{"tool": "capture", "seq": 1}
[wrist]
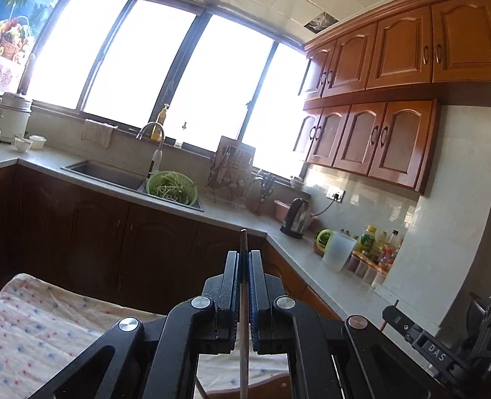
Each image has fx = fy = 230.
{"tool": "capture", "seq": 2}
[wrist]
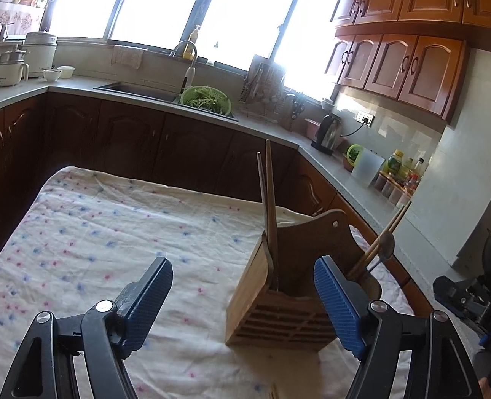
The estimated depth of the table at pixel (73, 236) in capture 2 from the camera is 0.9 feet.
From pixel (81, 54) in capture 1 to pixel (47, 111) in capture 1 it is 1.8 feet.
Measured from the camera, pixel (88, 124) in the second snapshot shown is 3.1 feet away.
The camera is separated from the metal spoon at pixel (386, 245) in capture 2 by 0.8 feet.
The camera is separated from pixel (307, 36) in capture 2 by 5.1 feet.
